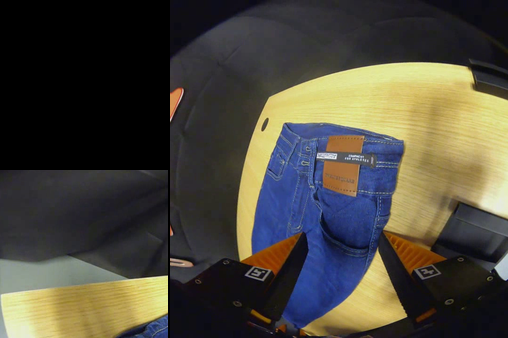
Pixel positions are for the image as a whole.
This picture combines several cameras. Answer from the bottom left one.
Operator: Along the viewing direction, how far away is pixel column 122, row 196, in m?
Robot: I'd estimate 0.487m.
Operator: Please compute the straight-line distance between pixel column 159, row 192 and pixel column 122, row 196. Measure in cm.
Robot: Around 11.3cm.
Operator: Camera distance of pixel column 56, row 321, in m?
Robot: 0.144m from the camera.
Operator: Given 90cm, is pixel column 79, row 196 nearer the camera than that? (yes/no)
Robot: Yes.
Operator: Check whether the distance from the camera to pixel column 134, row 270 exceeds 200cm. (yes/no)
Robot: No.
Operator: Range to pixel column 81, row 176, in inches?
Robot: Around 15.6in.
